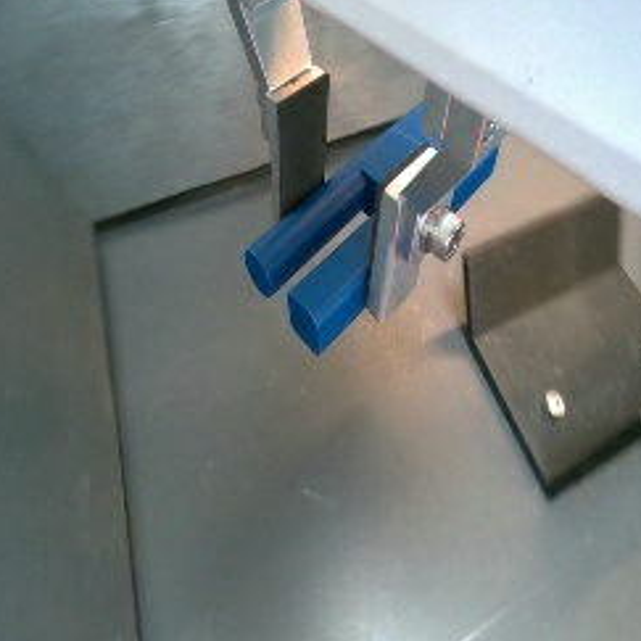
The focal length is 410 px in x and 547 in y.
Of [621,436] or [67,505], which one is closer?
[67,505]

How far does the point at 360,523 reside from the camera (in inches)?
8.25

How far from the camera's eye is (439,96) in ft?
0.377

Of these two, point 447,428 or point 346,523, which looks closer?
point 346,523

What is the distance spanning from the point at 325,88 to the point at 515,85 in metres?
0.092

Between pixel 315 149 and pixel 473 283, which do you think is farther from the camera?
pixel 473 283

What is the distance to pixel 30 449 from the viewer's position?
177 millimetres

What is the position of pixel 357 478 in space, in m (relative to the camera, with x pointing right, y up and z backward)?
(0.020, -0.063, -0.219)

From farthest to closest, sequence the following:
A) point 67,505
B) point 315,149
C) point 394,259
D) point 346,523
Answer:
point 346,523 > point 67,505 > point 315,149 > point 394,259

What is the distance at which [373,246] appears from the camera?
0.133 metres

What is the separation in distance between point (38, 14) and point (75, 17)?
0.020 m

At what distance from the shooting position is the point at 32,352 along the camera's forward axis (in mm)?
197

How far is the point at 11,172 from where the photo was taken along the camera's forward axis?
0.236 m

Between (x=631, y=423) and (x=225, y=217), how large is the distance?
266 mm

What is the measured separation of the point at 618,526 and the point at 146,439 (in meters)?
0.253

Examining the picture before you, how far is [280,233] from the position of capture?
0.149m

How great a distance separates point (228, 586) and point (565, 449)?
7.26 inches

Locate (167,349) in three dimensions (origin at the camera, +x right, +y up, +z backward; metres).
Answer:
(-0.091, -0.013, -0.245)

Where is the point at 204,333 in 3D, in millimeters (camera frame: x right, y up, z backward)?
(-71, -6, -250)

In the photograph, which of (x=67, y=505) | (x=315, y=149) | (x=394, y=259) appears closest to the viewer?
(x=394, y=259)

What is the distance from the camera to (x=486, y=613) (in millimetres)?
195

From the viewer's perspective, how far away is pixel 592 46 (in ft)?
0.187

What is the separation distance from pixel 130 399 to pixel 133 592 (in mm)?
78
